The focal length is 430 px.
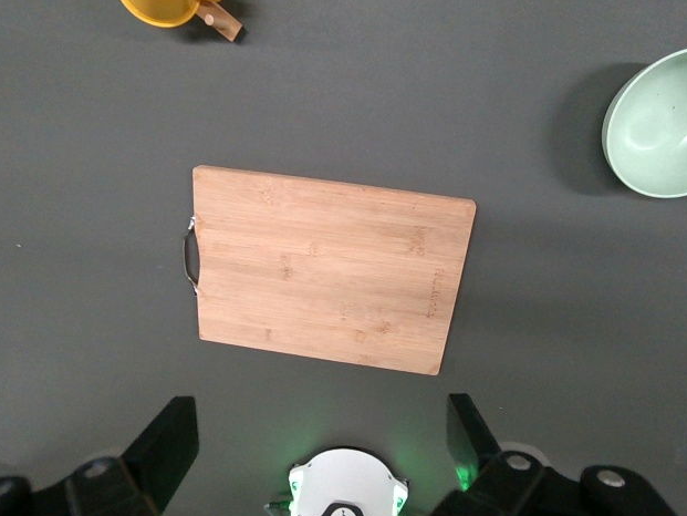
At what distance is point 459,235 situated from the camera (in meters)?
0.495

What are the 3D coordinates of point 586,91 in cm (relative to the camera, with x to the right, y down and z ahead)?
(25.2, -17.2, 43.6)

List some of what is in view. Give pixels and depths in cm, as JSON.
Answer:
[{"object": "rectangular bamboo cutting board", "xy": [331, 272], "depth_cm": 53.2}]

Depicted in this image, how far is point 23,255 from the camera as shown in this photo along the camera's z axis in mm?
589

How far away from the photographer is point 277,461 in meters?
0.674

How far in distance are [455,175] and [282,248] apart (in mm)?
221

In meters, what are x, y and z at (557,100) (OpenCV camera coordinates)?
(0.224, -0.165, 0.443)

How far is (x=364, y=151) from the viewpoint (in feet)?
1.594

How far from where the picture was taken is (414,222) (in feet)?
1.625

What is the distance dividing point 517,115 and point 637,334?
0.317 metres

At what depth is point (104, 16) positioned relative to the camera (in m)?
0.467

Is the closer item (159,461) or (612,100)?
(159,461)

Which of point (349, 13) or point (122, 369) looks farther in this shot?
point (122, 369)

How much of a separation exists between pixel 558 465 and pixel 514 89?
20.70 inches

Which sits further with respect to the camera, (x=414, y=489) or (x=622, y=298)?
(x=414, y=489)

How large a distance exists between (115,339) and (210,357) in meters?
0.143

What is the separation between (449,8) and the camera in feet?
1.394

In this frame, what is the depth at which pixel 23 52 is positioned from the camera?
0.491 m
